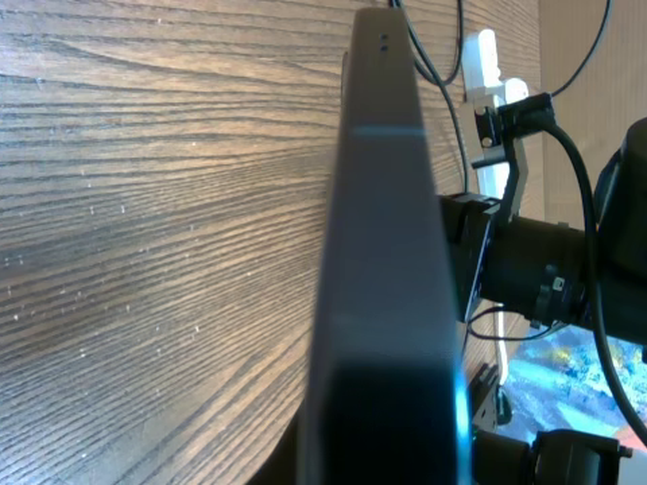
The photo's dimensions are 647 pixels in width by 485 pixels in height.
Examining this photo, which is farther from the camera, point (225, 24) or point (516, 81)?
point (516, 81)

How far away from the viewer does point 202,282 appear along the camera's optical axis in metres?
0.227

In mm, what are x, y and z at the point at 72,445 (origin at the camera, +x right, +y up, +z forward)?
(-101, -82, 181)

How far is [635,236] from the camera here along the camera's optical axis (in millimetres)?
196

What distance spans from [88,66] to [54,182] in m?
0.049

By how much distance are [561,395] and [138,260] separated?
1044 millimetres

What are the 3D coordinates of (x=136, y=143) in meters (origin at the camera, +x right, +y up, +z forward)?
(-0.082, 0.044, 0.198)

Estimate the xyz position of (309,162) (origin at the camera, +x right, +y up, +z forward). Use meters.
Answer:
(-0.009, 0.053, 0.288)

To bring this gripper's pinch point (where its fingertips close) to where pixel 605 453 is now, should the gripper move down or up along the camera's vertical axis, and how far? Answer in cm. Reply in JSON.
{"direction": "down", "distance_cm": 13.8}

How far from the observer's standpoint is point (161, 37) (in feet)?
0.671

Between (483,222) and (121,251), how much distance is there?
0.587 ft

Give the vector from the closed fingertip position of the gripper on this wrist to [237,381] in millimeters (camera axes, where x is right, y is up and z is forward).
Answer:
(-52, -44, 151)

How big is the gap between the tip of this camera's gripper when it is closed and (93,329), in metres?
0.134

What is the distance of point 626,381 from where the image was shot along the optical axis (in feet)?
2.826

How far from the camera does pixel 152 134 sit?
0.668ft

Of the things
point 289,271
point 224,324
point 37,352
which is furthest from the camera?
point 289,271

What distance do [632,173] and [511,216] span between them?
0.078 m

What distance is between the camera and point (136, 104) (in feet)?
0.647

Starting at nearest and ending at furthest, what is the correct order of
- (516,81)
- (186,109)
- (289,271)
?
(186,109), (289,271), (516,81)

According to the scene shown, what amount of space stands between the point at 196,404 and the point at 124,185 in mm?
114

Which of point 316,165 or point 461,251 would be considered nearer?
point 461,251

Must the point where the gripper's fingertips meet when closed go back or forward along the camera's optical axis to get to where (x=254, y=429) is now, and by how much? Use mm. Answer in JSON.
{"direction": "back", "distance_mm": 18}

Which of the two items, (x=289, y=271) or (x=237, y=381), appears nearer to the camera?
(x=237, y=381)

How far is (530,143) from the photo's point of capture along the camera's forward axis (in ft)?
2.422

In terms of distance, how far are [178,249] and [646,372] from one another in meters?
0.983

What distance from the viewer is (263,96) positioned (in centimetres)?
25.6

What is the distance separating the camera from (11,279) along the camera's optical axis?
0.534 feet
